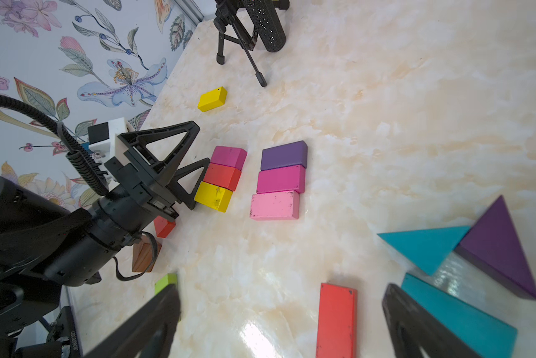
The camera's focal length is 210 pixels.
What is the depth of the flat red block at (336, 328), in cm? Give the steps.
Physical size ≈ 3.1 cm
Opposite edges: (317, 328), (356, 329)
Size in the image = √((356 - 317)² + (329 - 328)²) = 39 px
Distance from the camera = focal length · physical size / size in the image = 210 · 3.1 / 39 = 16.7 cm
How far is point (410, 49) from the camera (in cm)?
23.8
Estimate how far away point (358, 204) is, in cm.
21.0
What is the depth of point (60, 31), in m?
0.481
